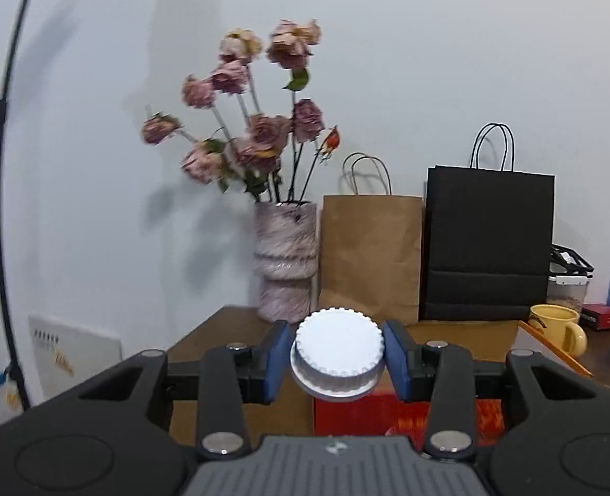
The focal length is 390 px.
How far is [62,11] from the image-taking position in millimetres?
909

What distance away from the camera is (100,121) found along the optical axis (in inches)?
36.27

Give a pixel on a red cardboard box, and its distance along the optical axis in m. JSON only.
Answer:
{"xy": [372, 412], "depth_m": 0.372}

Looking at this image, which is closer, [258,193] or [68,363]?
[258,193]

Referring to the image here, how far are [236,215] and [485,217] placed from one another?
0.539m

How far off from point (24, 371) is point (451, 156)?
1.552 meters

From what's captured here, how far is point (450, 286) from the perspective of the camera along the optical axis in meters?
0.704

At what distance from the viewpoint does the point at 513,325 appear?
56.9cm

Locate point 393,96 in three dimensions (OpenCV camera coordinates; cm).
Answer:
(18.7, -32.7, 78.3)

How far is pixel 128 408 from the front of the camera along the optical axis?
0.071 m

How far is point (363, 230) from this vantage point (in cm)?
77.6

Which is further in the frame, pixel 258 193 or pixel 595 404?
pixel 258 193

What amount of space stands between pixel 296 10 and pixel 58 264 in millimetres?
968

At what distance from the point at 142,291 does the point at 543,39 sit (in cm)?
118.2

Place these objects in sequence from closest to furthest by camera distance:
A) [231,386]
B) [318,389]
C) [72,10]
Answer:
[231,386] → [318,389] → [72,10]

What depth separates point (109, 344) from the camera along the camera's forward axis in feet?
3.285

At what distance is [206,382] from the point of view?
0.084 meters

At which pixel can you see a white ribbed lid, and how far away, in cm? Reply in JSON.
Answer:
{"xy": [338, 357], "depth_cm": 14.2}

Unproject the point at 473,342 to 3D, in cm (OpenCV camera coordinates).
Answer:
(26.8, 15.6, 57.6)
